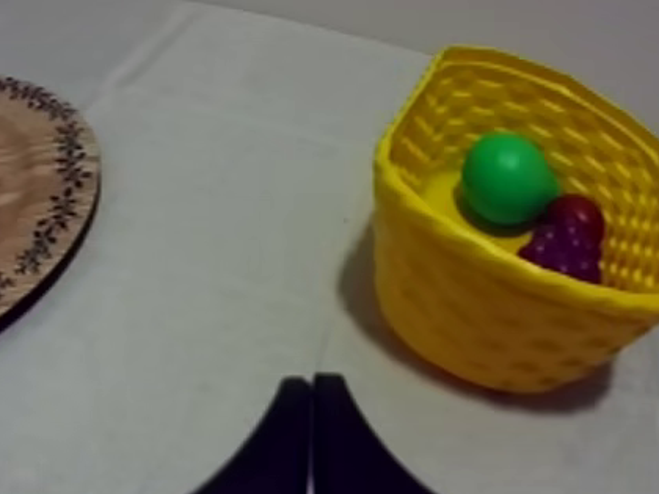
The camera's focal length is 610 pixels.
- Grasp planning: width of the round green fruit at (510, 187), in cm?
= 7
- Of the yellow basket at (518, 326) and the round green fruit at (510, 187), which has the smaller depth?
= yellow basket
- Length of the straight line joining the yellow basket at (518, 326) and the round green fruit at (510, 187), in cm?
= 16
